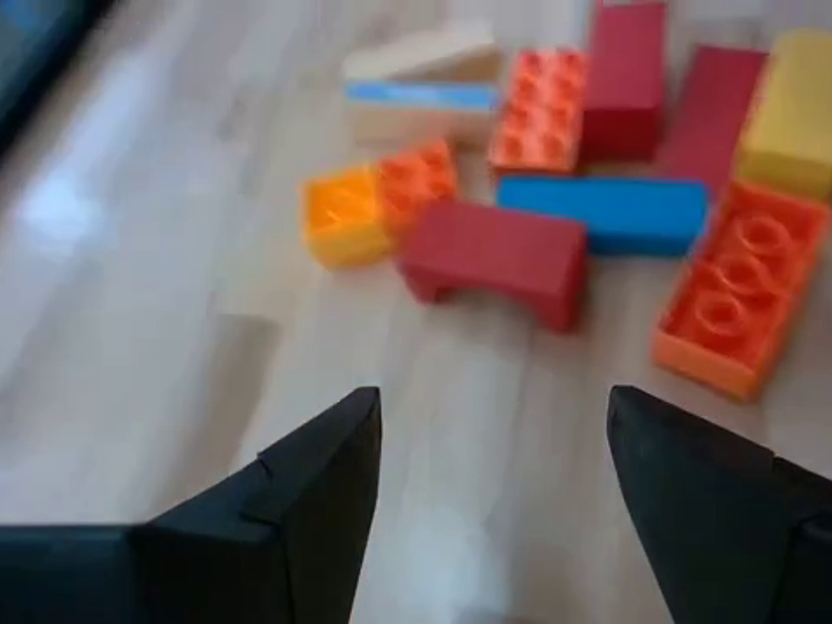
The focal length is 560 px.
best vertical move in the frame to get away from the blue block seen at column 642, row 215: down
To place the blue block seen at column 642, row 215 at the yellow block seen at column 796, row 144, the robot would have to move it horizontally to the right in the image.
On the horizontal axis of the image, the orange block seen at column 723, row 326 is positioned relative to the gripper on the right.
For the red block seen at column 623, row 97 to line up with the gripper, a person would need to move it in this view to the left.
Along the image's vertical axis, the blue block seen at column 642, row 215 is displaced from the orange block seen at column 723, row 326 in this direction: up.
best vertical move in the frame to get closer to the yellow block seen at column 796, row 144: up
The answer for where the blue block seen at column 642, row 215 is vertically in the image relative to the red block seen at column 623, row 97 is down.
